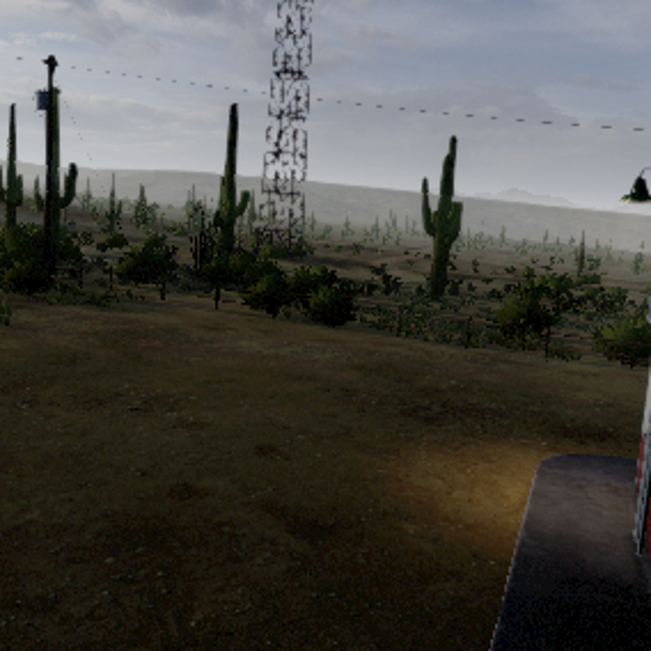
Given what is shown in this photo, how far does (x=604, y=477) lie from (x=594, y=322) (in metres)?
32.6

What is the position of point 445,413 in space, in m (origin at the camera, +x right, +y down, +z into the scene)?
(2.28, 1.67, 13.81)

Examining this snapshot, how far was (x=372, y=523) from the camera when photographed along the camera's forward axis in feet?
27.6

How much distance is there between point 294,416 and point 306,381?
9.76 ft

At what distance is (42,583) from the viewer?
6.56m

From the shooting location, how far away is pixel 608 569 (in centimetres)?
760

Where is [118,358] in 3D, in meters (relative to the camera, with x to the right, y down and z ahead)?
(-4.70, 0.76, 16.79)

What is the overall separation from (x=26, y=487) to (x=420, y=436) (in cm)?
602

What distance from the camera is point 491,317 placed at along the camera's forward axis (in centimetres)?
3511

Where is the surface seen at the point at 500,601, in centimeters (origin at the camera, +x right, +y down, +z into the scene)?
(163, 256, 678)

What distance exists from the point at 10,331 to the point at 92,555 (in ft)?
44.5

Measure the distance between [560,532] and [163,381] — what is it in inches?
341

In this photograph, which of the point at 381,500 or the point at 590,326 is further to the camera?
the point at 590,326

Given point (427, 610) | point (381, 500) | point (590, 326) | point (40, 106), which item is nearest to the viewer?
point (427, 610)

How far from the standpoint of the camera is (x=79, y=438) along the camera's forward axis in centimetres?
1067

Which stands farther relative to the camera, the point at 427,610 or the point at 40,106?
the point at 40,106

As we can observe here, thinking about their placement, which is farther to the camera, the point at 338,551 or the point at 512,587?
the point at 338,551

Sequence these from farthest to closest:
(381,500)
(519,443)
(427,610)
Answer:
1. (519,443)
2. (381,500)
3. (427,610)

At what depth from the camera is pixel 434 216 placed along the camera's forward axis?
44.6 meters

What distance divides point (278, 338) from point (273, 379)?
271 inches

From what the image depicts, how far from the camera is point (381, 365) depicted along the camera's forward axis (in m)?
18.1

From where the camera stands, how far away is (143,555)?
726cm

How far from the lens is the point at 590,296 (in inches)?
2914
